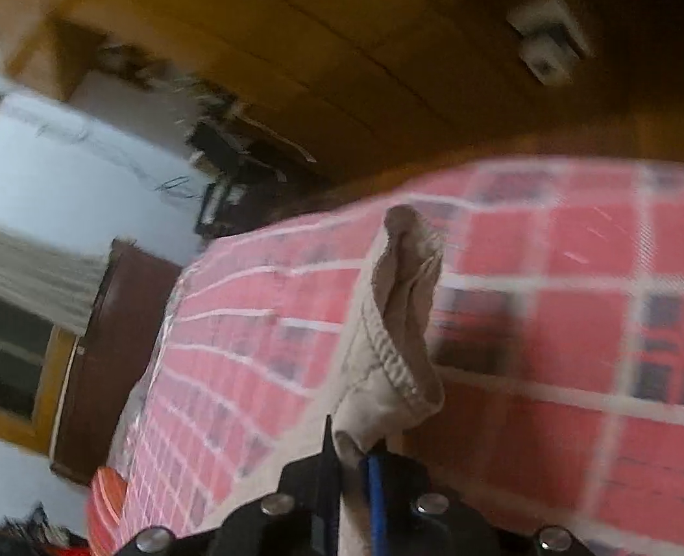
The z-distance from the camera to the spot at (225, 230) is 2122 mm.
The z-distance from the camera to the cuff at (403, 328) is 117 mm.
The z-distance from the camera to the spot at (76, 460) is 2157 mm.
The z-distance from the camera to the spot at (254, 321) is 296 mm.
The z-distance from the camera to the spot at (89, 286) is 2247 mm.
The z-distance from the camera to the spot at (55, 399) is 2179 mm.
